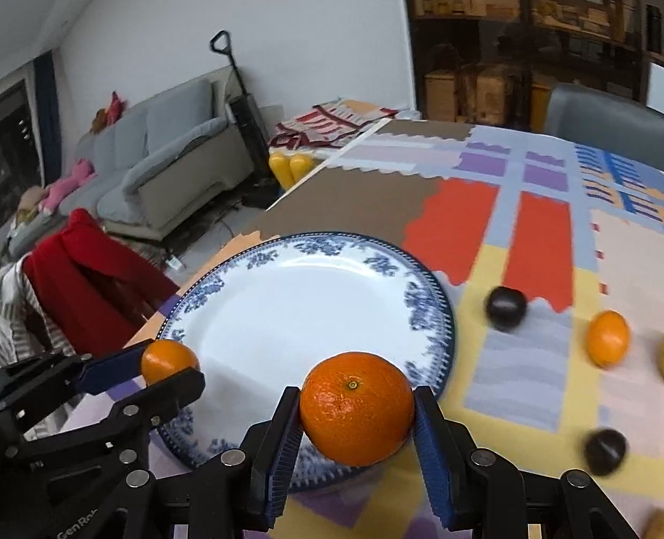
Operator: How far away from the viewer does the surface at [396, 267] sit? Answer in m.
Robot: 0.247 m
Operator: Distance of the surface at [484, 403] from the lens? Answer in m.
Robot: 0.163 m
Operator: What distance is the surface at [115, 139] from the camera at? Answer in m.
Robot: 2.426 m
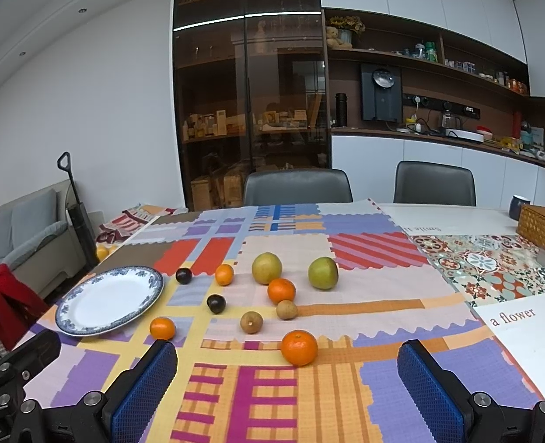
Operator: How far away from the viewer does the surface at [235, 199] sit? Answer in m.
Robot: 1.628 m
Operator: Distance of the surface at [412, 427] from the lens? Answer in m.
Robot: 0.166 m
Operator: What distance is the surface at [112, 270] from the camera at? Answer in m.
Robot: 0.487 m
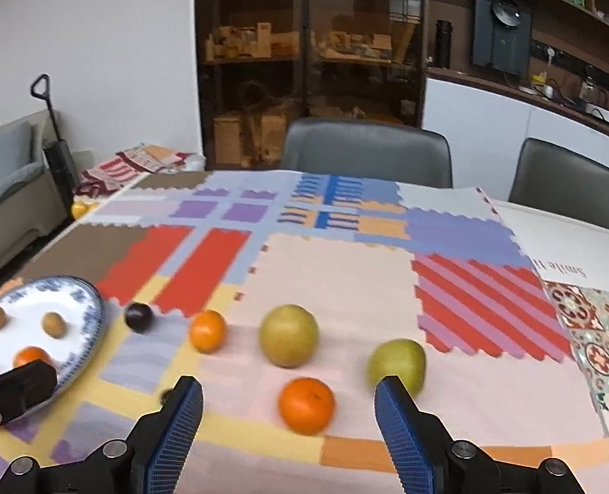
Operator: How far away from the viewer does the surface at [168, 361] sit? Answer in m.
Robot: 0.269 m
Operator: Distance of the surface at [285, 450] from the lens? Answer in m.
Robot: 0.205 m
Operator: What distance is the surface at [452, 140] from the camera at? Answer in m.
Robot: 1.061 m
